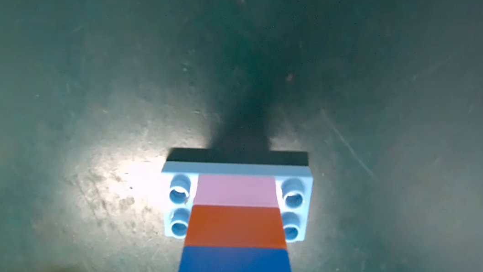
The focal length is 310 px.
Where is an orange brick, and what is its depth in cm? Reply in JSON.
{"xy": [220, 225], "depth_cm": 10.2}
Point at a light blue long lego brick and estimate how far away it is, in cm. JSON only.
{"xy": [293, 178], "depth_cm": 12.7}
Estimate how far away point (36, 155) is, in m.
0.14
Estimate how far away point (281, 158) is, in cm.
13.3
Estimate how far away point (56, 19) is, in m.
0.11
